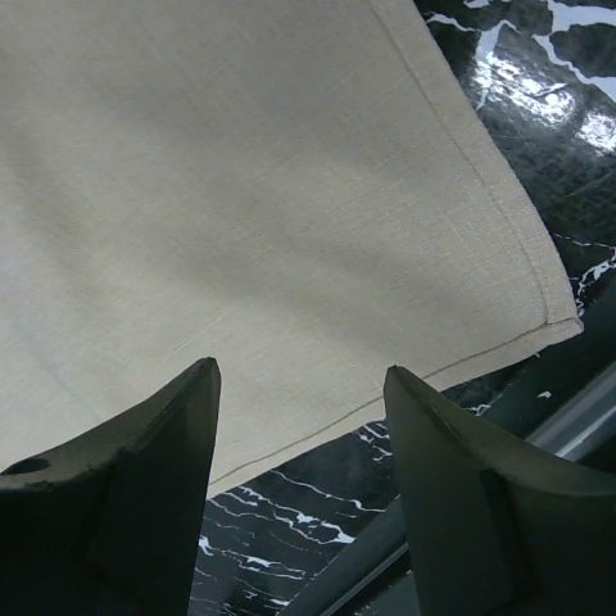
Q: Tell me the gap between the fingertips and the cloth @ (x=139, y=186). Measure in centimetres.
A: I'd put it at 9.4 centimetres.
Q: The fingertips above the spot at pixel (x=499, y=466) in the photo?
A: Yes.
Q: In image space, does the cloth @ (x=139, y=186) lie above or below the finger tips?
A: In the photo, the cloth @ (x=139, y=186) is above the finger tips.
